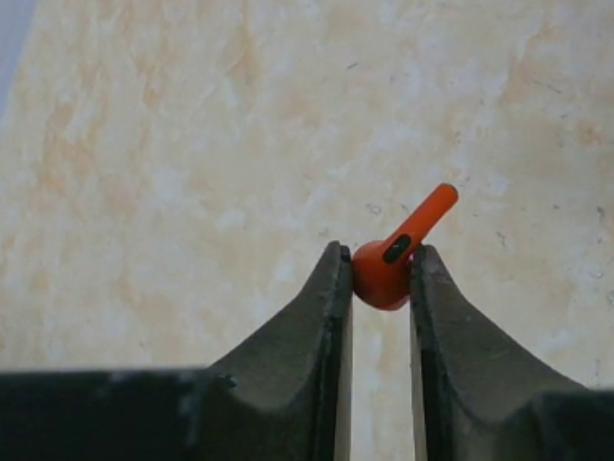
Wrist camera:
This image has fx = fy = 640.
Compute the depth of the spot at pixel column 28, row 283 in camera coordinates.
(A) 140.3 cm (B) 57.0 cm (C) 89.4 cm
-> B
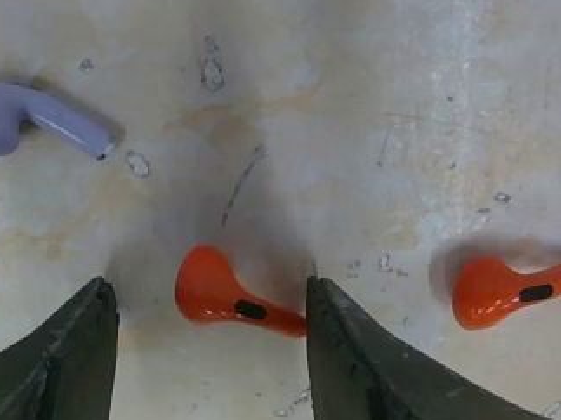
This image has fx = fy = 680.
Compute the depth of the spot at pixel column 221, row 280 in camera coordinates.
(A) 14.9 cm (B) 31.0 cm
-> A
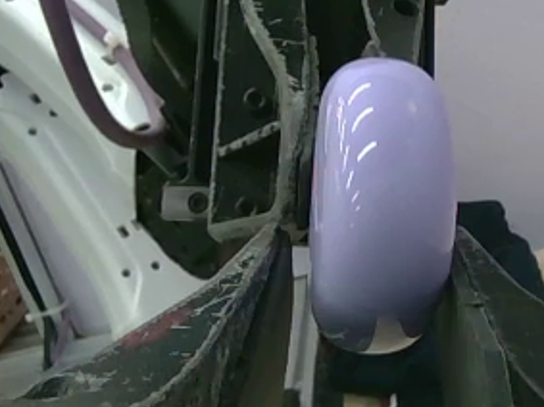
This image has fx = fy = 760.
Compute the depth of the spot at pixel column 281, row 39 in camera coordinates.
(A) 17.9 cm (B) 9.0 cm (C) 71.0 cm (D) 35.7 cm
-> A
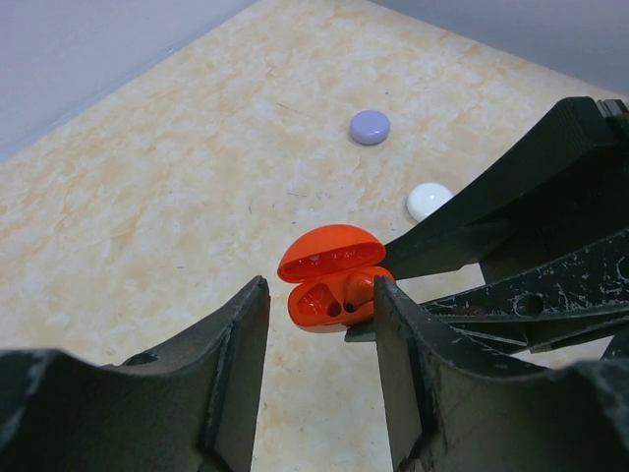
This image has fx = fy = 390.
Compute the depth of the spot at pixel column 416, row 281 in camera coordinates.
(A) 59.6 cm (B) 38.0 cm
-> B
